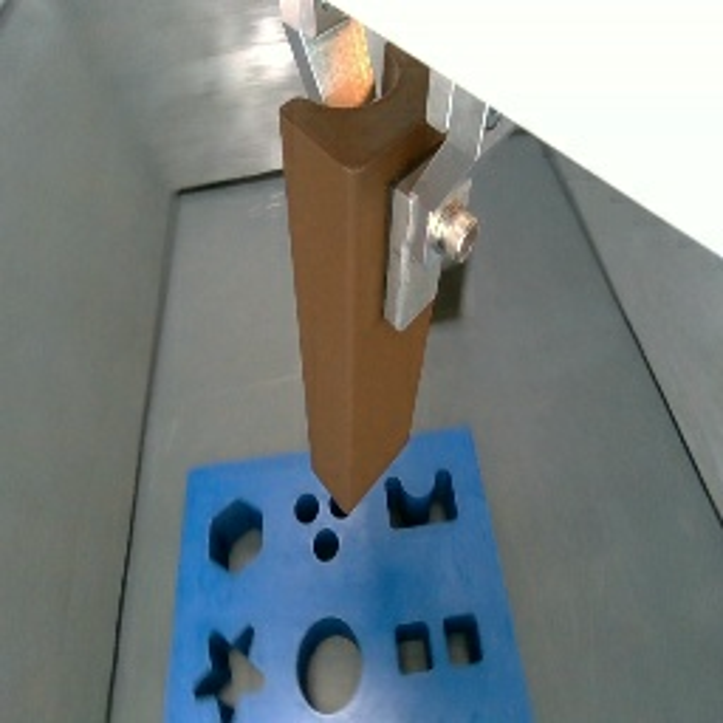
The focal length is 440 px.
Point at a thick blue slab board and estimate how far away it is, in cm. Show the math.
Pixel: (385, 580)
Opposite edges: (179, 576), (501, 576)
Size in the image = 501 - 179 = 322 px
Actual size: about 22.9 cm
Distance from the camera = focal length * actual size / size in the image = 440 * 22.9 / 322 = 31.3 cm
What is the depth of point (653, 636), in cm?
32.8
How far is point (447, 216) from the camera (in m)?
0.11
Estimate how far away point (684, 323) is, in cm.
41.1
